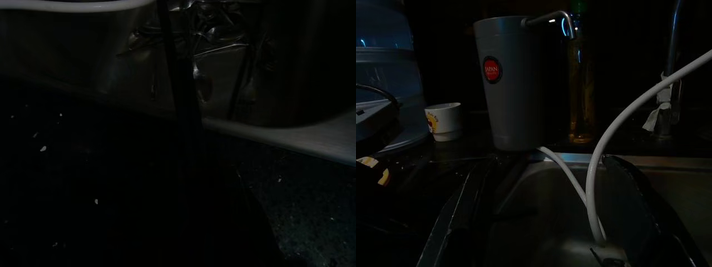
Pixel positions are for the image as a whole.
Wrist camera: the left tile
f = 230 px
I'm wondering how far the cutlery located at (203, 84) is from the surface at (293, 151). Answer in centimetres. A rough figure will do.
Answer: 25 centimetres.
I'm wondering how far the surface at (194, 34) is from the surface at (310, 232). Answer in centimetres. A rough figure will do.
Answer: 35 centimetres.
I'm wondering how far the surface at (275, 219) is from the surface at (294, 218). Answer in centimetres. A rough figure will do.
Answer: 1 centimetre.
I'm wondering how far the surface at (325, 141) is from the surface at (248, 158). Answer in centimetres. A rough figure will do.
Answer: 5 centimetres.
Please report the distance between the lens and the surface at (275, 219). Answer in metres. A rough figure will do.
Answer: 0.12 metres.
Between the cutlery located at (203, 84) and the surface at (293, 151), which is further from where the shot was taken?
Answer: The cutlery located at (203, 84).
